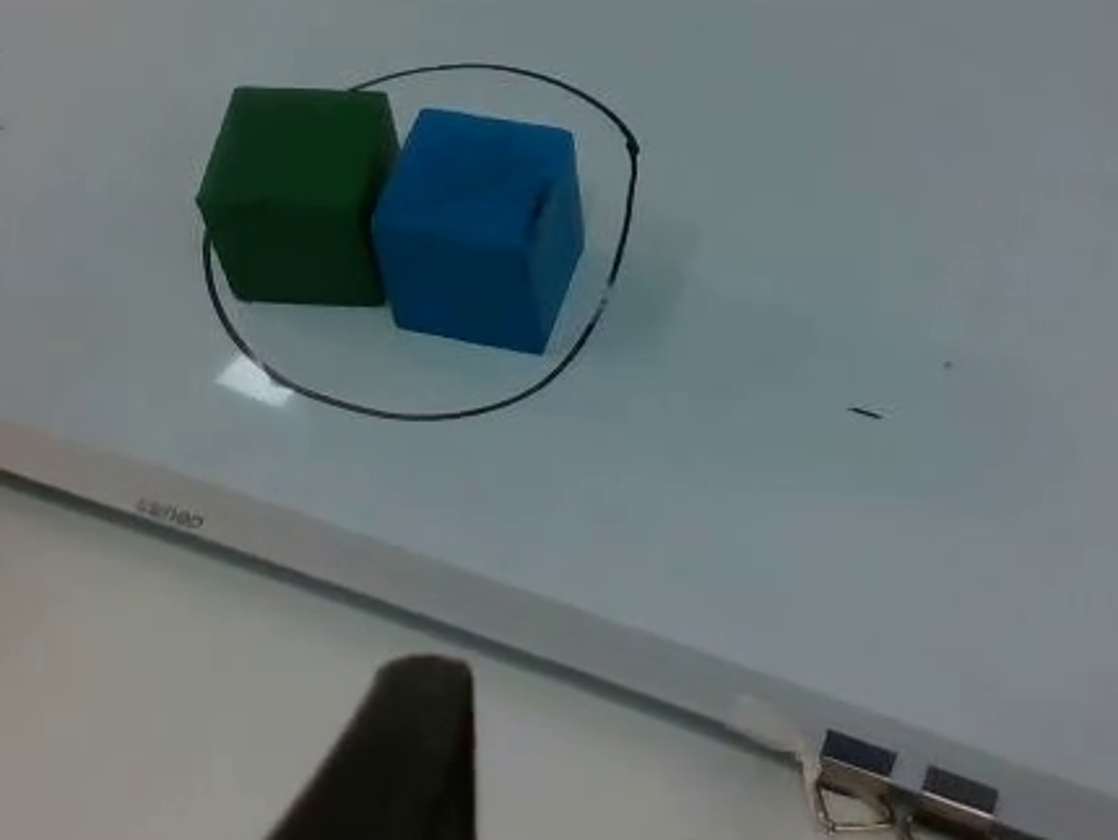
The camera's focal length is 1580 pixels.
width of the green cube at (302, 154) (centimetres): 5.2
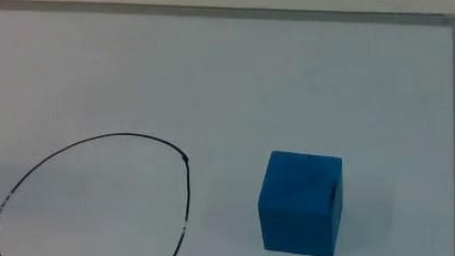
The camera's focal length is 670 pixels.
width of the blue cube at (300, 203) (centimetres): 5.6
